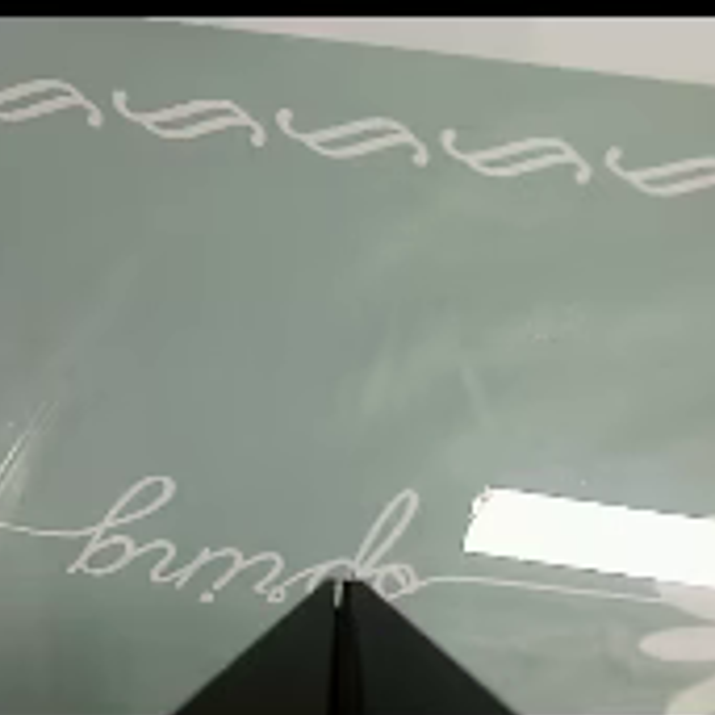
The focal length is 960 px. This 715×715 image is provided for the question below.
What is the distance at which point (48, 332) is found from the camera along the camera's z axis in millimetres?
250

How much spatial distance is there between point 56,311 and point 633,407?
15.4cm

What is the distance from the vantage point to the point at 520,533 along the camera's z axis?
0.903 feet

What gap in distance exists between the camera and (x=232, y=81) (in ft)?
0.73

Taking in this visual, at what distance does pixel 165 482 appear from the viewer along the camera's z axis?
0.27 m

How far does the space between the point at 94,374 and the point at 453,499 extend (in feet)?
0.35

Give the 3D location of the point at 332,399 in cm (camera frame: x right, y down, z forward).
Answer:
(-0.7, 1.1, 25.7)

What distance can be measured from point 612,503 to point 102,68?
0.576ft

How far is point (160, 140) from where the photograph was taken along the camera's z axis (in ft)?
0.75

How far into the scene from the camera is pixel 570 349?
250mm

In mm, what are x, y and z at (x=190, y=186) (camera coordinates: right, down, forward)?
(-40, -41, 232)

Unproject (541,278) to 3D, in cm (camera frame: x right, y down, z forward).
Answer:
(4.6, -2.0, 24.2)

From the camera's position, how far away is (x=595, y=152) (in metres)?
0.23

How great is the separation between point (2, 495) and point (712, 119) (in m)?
0.21

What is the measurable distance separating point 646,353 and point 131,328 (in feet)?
0.44

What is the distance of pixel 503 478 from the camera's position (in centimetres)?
26.7

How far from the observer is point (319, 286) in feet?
0.80
